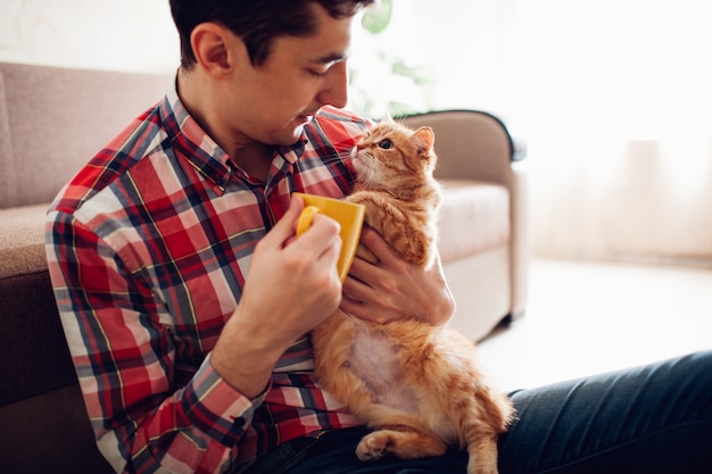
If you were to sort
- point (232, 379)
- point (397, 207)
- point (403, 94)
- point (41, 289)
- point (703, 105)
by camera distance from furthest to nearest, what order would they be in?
point (403, 94) > point (703, 105) > point (397, 207) > point (41, 289) > point (232, 379)

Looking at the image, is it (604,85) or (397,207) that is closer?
(397,207)

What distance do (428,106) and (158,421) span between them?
2924 millimetres

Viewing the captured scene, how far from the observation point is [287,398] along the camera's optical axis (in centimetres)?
79

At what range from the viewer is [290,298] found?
0.60 meters

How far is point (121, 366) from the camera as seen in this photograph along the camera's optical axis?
0.68m

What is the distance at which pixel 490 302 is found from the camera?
6.99 ft

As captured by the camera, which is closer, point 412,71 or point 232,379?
point 232,379

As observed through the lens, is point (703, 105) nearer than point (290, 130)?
No

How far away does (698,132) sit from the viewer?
2.74 metres

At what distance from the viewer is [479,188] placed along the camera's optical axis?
2066 millimetres

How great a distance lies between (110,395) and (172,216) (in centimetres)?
25

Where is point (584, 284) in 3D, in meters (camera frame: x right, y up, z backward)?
(1.20, -0.25, -2.72)

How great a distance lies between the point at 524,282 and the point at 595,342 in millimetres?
425

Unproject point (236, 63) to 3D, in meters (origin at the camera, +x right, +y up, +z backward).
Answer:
(-0.17, 0.25, -0.74)

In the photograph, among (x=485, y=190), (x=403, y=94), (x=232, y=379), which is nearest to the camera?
(x=232, y=379)

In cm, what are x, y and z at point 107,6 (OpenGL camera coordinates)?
(-95, 88, -198)

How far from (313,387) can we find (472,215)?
1266 mm

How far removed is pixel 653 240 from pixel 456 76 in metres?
1.61

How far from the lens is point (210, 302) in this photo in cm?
74

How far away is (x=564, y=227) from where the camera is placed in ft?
10.7

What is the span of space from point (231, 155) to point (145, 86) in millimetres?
1257

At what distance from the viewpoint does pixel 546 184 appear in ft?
10.8
